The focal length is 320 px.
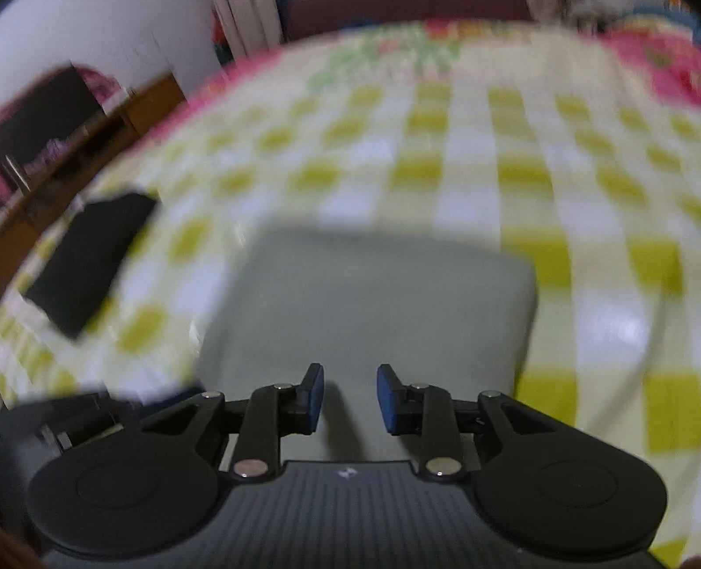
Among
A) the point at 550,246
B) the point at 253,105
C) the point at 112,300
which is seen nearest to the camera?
the point at 550,246

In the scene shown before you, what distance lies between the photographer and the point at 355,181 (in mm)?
319

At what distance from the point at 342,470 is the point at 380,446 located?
0.09m

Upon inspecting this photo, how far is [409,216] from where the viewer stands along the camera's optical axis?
0.27 metres

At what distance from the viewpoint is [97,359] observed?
25.8 cm

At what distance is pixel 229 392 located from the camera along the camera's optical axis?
0.522 ft

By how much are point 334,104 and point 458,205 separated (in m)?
0.34

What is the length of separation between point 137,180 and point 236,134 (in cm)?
22.9

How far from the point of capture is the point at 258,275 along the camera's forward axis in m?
0.20

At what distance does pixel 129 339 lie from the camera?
0.851 feet

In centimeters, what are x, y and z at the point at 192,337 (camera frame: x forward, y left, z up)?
(23.9, 12.6, -4.2)

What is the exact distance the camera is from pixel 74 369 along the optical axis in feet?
0.86

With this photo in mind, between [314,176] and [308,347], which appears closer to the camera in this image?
[308,347]

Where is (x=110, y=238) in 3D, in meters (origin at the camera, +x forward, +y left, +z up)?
(0.359, 0.326, 0.065)

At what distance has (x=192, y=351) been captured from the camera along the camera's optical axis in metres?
0.23

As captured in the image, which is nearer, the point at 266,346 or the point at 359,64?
the point at 266,346

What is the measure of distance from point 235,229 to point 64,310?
0.26 m

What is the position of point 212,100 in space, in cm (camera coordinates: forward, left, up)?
(81.9, 41.3, 55.9)

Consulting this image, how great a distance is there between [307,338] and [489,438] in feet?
0.38

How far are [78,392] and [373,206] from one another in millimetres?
273

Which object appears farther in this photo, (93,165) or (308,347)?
(93,165)

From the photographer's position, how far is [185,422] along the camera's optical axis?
0.245 ft

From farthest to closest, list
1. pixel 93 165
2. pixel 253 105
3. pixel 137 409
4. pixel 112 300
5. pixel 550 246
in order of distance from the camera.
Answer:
pixel 93 165, pixel 253 105, pixel 112 300, pixel 550 246, pixel 137 409
